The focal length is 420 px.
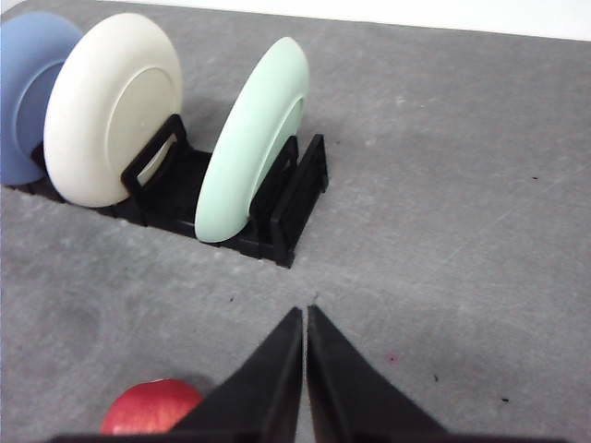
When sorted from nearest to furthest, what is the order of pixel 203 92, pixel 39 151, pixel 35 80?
pixel 35 80 < pixel 39 151 < pixel 203 92

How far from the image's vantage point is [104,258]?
1.496 ft

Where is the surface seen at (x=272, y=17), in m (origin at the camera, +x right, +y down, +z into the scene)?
(-0.054, -0.357, 0.737)

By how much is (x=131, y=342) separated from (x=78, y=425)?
0.251 feet

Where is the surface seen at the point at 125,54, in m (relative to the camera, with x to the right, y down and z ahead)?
(-0.157, -0.146, 0.371)

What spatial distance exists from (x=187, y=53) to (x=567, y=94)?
56.2 centimetres

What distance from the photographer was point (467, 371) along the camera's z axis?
1.131 feet

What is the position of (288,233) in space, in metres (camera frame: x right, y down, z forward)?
(-0.014, 0.012, 0.401)

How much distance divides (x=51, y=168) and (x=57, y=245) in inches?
5.56

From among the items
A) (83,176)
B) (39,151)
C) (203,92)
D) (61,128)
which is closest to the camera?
(61,128)

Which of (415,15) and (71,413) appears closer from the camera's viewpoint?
(71,413)

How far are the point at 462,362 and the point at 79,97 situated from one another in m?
0.39

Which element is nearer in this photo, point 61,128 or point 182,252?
point 61,128

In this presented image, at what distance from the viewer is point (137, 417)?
0.919 ft

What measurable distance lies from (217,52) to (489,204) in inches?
19.30

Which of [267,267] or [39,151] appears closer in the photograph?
[267,267]

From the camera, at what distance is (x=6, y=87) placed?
1.279 feet

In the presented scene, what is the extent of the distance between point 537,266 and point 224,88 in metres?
0.47

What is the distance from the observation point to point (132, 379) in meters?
0.37

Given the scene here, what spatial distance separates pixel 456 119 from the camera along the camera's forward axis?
0.53m

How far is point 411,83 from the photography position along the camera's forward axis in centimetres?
58.2

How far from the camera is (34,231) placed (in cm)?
49.1

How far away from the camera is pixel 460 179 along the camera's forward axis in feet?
1.54
